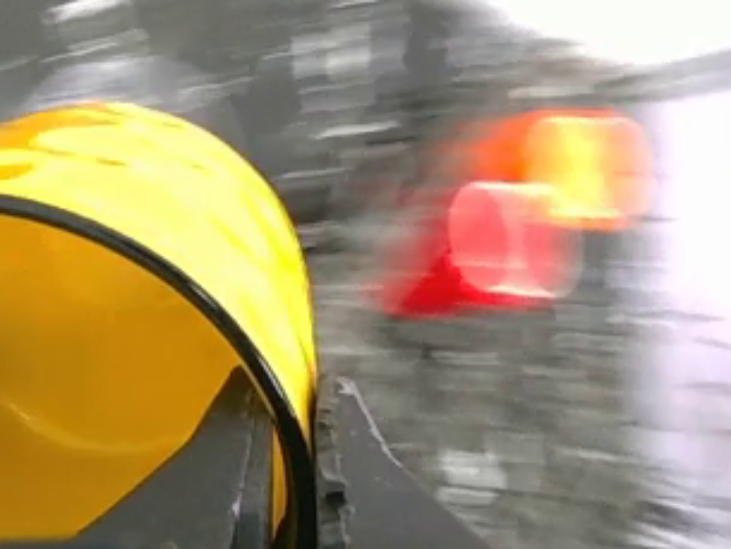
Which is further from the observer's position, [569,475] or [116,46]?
[569,475]

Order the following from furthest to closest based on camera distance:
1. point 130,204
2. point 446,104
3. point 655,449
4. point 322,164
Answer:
point 655,449 → point 446,104 → point 322,164 → point 130,204

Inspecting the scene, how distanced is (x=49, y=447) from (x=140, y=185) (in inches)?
2.95

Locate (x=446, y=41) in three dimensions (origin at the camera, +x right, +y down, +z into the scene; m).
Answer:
(0.059, -0.171, 0.694)

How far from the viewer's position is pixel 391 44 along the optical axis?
64.8 centimetres

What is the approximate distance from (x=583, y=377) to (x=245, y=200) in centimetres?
66.6

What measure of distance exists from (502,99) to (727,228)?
0.984ft

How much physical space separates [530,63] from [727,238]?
0.278m

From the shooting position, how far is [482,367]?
2.270 ft

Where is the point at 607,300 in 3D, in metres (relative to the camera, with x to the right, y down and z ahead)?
(0.210, 0.023, 0.829)

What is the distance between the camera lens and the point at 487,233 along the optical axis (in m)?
0.552

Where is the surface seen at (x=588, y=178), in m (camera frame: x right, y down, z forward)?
(0.148, -0.064, 0.634)

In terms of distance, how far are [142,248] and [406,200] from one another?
19.75 inches

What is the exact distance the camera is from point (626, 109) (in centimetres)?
88.6

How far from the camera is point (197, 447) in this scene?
10.8 cm

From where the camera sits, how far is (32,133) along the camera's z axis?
0.468 ft

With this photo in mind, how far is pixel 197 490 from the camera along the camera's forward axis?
9.4cm

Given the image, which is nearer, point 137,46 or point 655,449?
point 137,46

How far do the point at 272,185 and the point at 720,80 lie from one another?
54.5cm

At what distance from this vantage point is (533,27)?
77.9 cm

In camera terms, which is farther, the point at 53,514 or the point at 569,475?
the point at 569,475

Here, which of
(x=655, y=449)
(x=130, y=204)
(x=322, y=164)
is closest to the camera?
(x=130, y=204)

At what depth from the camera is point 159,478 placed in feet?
0.319
